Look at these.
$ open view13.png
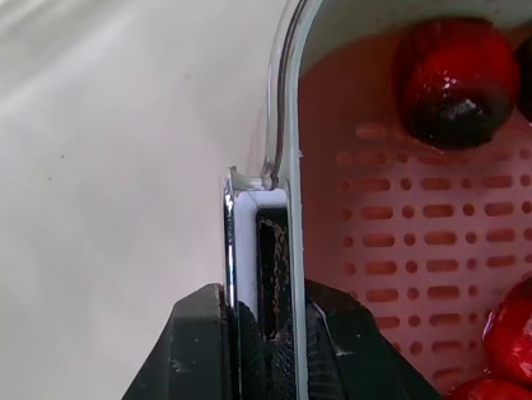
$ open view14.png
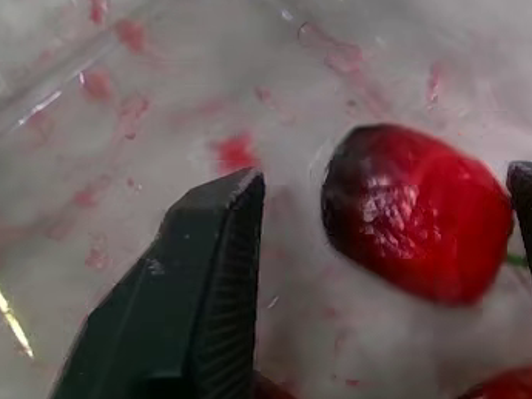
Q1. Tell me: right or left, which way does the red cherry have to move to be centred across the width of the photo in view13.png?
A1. Left

